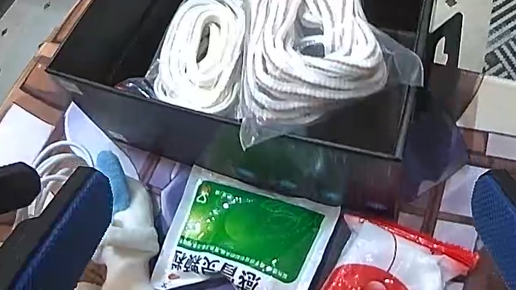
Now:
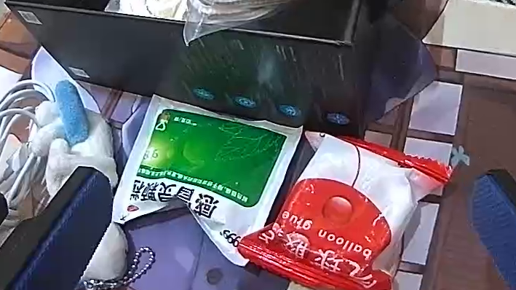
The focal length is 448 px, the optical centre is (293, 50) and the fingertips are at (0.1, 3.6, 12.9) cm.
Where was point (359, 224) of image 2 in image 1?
out of view
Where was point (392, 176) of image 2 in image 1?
[425, 263]
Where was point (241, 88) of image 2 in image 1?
[286, 174]
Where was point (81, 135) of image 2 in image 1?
[123, 203]
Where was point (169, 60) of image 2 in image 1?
[213, 137]
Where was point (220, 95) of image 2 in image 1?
[264, 176]
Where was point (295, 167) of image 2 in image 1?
[332, 248]
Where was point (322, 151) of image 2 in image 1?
[360, 236]
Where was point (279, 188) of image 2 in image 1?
[317, 267]
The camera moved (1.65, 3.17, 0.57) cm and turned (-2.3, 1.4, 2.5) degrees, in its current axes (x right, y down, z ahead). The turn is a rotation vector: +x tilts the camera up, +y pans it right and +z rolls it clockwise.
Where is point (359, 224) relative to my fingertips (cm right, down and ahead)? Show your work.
Match in image 1: out of view, so can't triangulate
Depth: about 15.9 cm
Right of the camera: about 2.5 cm
Down from the camera: about 6.6 cm
Offset = (right, down, depth) - fingertips = (2.5, 6.6, 15.9) - (0.1, 3.6, 12.9) = (2.4, 3.0, 3.0) cm
Between the fingers? no
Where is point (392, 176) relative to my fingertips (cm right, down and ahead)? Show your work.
Match in image 1: (425, 263)
Lens distortion: too large to triangulate
Depth: about 16.8 cm
Right of the camera: about 3.9 cm
Down from the camera: about 5.0 cm
Offset = (right, down, depth) - fingertips = (3.9, 5.0, 16.8) - (0.1, 3.6, 12.9) = (3.8, 1.4, 3.9) cm
Between the fingers? no
